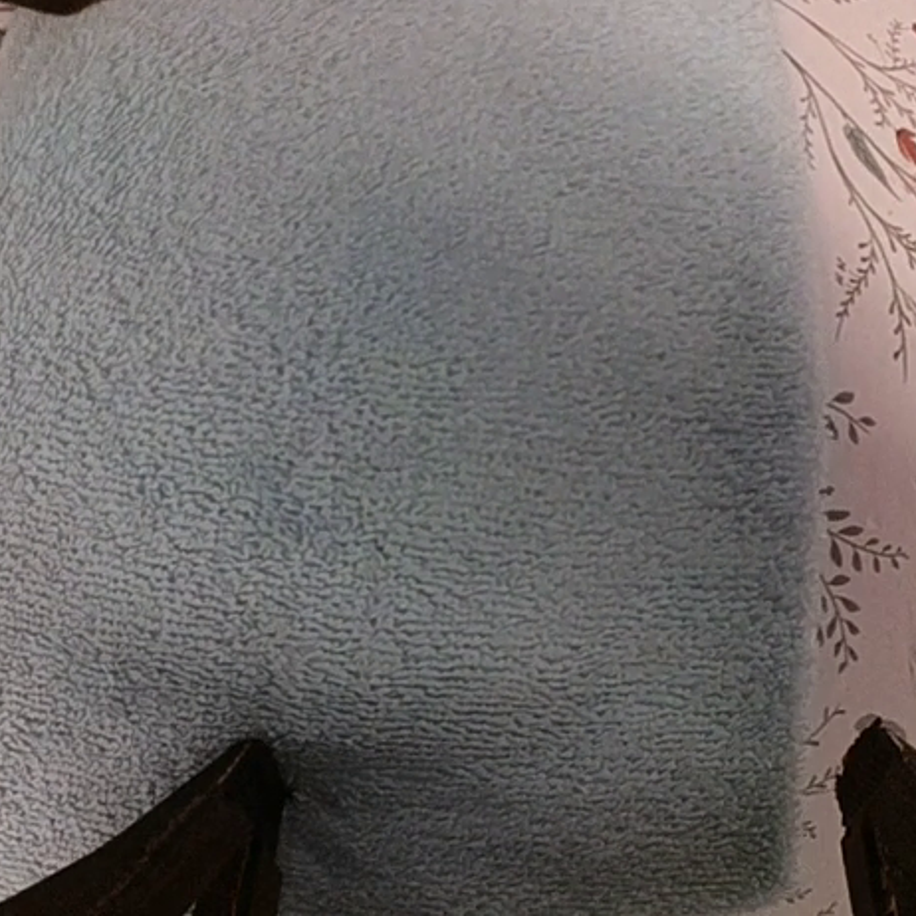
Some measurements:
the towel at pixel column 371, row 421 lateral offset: left: 0.030 meters
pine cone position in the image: not in this picture
